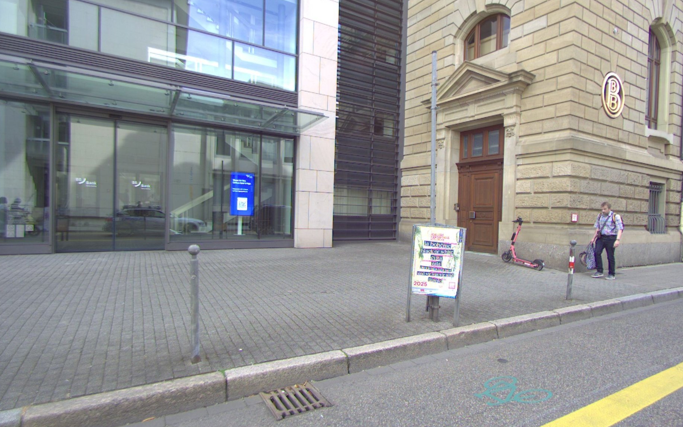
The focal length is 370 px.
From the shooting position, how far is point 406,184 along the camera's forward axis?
45.7 feet

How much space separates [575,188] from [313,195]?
730 cm

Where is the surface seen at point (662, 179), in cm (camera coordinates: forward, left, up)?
(1223, -1091, 109)

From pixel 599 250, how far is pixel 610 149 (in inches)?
126

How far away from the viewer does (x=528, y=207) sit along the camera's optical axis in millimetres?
9995

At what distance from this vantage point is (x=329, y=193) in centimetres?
1176

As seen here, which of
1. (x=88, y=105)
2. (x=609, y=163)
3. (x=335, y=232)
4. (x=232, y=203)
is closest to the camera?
(x=88, y=105)

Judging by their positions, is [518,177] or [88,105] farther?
[518,177]

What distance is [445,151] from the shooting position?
12464 millimetres

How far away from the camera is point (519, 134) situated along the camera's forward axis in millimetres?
10292

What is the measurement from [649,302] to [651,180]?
765cm

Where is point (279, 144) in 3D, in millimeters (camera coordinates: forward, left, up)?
(31967, 5394, 5784)

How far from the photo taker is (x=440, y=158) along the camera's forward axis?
40.8 ft

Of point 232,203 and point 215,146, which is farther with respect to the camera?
point 215,146

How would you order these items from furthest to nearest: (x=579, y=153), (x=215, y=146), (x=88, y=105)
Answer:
(x=215, y=146), (x=579, y=153), (x=88, y=105)

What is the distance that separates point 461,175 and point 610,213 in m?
4.77

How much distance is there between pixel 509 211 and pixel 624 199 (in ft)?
12.1

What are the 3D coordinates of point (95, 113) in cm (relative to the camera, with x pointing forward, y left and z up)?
(905, 599, 234)

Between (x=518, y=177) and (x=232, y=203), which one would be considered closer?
(x=518, y=177)

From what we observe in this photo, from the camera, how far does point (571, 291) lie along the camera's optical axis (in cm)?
676

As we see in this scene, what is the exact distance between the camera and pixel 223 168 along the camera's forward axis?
29.6 meters

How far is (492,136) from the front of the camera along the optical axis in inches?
456

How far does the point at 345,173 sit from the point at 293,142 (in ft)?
8.48
